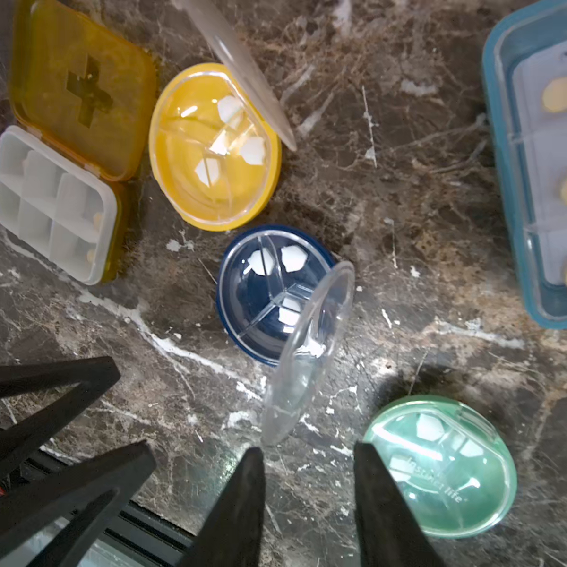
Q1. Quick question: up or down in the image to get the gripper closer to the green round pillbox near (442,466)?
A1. down

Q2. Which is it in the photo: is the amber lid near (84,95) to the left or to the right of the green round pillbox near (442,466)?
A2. left

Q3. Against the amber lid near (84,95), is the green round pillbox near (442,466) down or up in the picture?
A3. down

